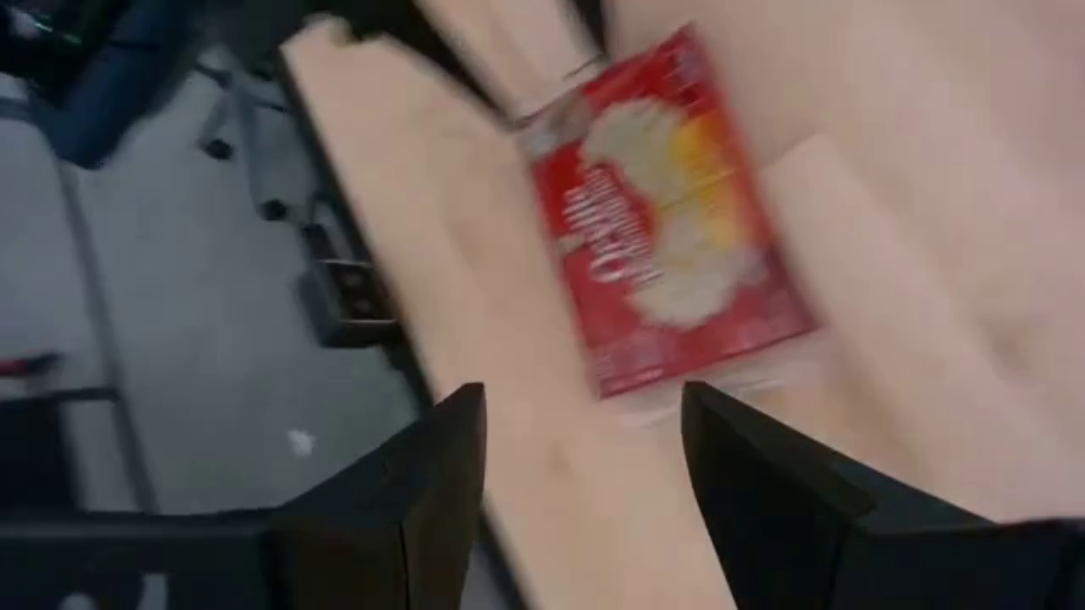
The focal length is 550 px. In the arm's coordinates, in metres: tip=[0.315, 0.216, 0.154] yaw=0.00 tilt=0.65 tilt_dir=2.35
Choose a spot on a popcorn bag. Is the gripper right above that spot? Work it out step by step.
Popcorn bag: pixel (684, 295)
Where the gripper would land: (728, 377)
Gap right in the picture: about -0.017 m
Gap up in the picture: about 0.038 m
Picture right, in the arm's axes = (cos(yaw), sin(yaw)) = (cos(0.00), sin(0.00)) = (1.000, 0.000)
Picture up, in the arm's axes = (-sin(yaw), cos(yaw)) = (0.000, 1.000)
Move = gap right * picture right + gap up * picture up = -0.017 * (1.000, 0.000) + 0.038 * (0.000, 1.000) = (-0.017, 0.038) m
New position = tip + move = (0.315, 0.216) + (-0.017, 0.038) = (0.298, 0.254) m
Length of the move = sqrt((-0.017)^2 + 0.038^2) = 0.042 m
Lined up (within 0.02 m)? 0.042 >= 0.02, so no
